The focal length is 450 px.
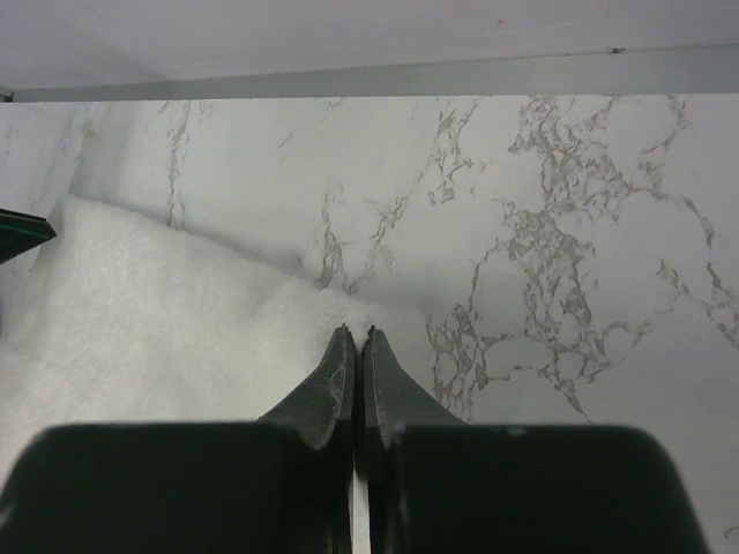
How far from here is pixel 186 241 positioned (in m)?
0.278

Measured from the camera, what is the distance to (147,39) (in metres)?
0.295

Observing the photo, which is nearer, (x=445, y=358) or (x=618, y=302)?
(x=618, y=302)

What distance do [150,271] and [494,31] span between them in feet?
0.777

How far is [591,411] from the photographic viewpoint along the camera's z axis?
0.474 ft

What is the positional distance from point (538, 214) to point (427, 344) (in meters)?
0.066

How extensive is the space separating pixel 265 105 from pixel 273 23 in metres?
0.052

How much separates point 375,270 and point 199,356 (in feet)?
0.381

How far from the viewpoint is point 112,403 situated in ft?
0.930

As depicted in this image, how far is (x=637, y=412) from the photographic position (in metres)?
0.137

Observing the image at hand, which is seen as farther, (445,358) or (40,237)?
(40,237)

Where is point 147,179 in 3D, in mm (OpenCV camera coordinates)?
(-165, -74, 336)

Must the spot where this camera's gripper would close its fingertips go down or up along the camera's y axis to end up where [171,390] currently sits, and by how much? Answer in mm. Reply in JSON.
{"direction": "down", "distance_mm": 43}

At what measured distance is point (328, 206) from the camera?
0.743 ft

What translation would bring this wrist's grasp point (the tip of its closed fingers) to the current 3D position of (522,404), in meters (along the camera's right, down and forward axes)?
(0.056, 0.023, 0.008)

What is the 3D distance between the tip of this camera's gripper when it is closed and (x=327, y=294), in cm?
6.7

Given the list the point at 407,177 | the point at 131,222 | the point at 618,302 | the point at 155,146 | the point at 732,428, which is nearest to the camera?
the point at 732,428

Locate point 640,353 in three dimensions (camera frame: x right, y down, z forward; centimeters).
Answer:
(8.5, 2.4, 14.0)

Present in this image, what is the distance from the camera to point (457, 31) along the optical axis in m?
0.190

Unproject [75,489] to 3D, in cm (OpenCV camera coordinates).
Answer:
(-2.1, 1.5, 3.2)

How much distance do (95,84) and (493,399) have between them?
1.550ft

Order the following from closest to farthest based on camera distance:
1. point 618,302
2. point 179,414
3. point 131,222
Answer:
1. point 618,302
2. point 179,414
3. point 131,222

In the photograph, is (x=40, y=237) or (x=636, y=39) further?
(x=40, y=237)

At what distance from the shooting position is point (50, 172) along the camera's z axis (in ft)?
1.480

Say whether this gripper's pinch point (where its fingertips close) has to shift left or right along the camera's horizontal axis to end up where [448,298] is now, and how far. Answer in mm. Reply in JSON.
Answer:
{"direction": "right", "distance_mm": 34}

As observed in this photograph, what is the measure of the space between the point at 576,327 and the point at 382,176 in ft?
0.354

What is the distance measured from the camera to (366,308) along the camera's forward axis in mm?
201
